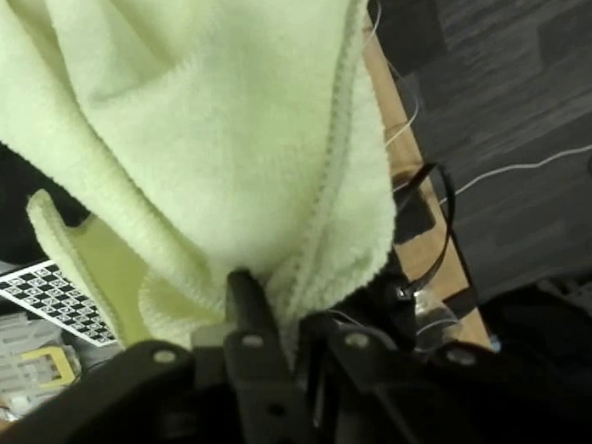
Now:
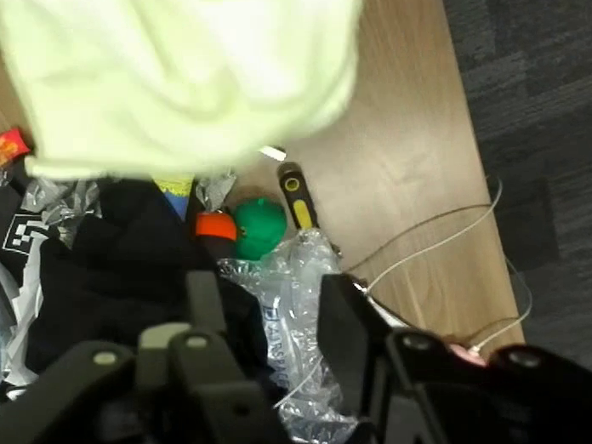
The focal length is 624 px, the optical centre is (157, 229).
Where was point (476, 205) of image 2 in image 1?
[361, 31]
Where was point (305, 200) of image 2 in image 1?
hidden
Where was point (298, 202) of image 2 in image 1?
hidden
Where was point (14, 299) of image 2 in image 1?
out of view
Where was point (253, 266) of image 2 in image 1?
hidden
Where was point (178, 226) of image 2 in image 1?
hidden
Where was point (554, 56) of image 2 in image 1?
out of view
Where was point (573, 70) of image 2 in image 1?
out of view
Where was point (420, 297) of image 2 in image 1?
hidden
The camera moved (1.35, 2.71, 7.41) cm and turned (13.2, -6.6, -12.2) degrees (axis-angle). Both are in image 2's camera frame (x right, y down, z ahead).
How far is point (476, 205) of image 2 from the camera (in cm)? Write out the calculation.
Same point in image 1: (361, 31)
Lens distortion: small
Without the rotation = (361, 31) rotated by (-13.2, 6.6, 12.2) degrees = (457, 229)
Parallax in y = 229 - 205 = 24 px
Pixels from centre = 229 - 229 = 0 px
Depth = (focal length * move down - pixels from centre * move ahead) / parallax = (624 * 2.71 - 0 * 7.41) / 24 = (1691.04 - 0) / 24 = 1691.04 / 24 = 70.5 cm
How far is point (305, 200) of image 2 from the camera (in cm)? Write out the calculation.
Same point in image 1: hidden, so can't triangulate
Depth: about 69.6 cm
